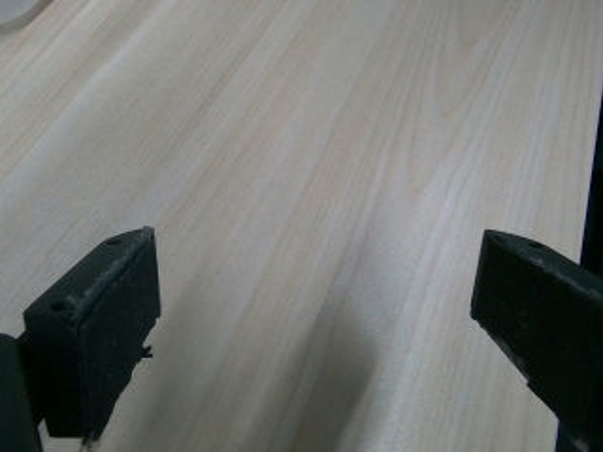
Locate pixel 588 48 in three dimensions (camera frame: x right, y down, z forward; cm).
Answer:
(14.1, -8.7, 20.7)

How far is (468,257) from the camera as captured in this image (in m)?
0.15

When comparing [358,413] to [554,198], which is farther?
[554,198]

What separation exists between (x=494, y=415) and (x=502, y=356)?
0.062 ft

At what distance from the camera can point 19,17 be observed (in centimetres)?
13.7

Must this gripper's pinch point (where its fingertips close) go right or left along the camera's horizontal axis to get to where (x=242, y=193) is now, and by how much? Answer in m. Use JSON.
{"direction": "left", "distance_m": 0.024}

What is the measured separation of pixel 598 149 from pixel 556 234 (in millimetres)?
128

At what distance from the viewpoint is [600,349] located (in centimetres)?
6.3

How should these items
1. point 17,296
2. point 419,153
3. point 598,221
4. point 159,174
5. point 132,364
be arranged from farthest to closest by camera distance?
point 598,221 > point 419,153 > point 159,174 > point 17,296 > point 132,364

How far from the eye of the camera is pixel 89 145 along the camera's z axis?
129mm

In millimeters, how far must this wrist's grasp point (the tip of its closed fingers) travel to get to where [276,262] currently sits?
22

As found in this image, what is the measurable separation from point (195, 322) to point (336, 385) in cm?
4.6

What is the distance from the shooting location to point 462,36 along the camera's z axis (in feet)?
0.62

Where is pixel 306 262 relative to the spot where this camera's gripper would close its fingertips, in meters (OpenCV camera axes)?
(-0.002, 0.004, 0.020)

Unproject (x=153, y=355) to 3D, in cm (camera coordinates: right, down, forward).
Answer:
(-4.2, 3.6, 11.3)

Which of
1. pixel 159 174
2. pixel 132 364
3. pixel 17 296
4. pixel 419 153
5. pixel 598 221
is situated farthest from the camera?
pixel 598 221

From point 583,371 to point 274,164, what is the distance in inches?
4.09

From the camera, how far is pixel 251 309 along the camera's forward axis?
4.91 inches

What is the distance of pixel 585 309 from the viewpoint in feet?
0.22

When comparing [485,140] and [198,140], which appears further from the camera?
[485,140]

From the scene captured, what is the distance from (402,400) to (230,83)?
0.12m

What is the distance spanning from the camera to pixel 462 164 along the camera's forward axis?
0.16 meters

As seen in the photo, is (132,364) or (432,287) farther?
(432,287)

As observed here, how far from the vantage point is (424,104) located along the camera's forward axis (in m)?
0.17

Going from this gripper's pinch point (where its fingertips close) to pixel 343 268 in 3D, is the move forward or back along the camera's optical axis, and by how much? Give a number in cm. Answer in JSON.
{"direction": "forward", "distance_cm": 2.3}

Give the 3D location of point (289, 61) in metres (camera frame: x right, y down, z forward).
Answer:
(-0.005, -0.064, 0.159)

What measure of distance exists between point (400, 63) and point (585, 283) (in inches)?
5.15
